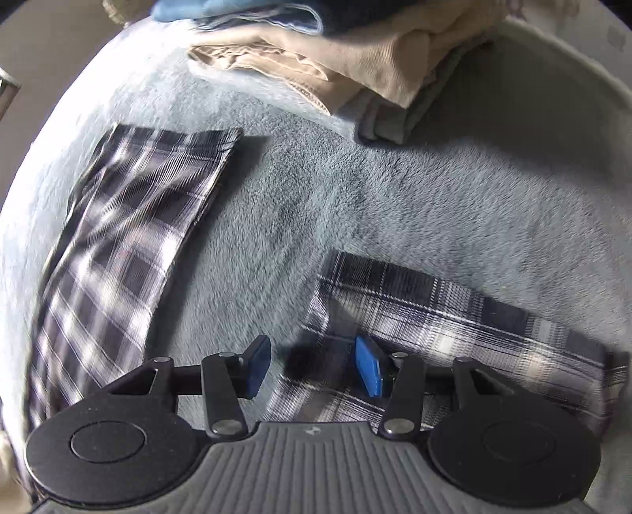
Question: Which one is less deep in the scene, the spot at pixel <143, 274> or the spot at pixel <516, 156>?
Answer: The spot at pixel <516, 156>.

Question: Would you say the spot at pixel <298, 412> sits under 42 cm away from the camera?
Answer: Yes.

Question: What's the distance to the spot at pixel <384, 202> from the camera position in cm?
Answer: Approximately 18.3 cm.

Question: From the camera's viewpoint, is the spot at pixel <298, 43> closer in than the spot at pixel <79, 222>?
Answer: Yes.

Question: What's the z-distance of the spot at pixel <465, 122> from the camera in cm?
Answer: Approximately 18.1 cm.

Question: Straight-line distance, the spot at pixel <79, 222> to the spot at pixel <516, 156> in cm?
Answer: Approximately 44.8 cm.

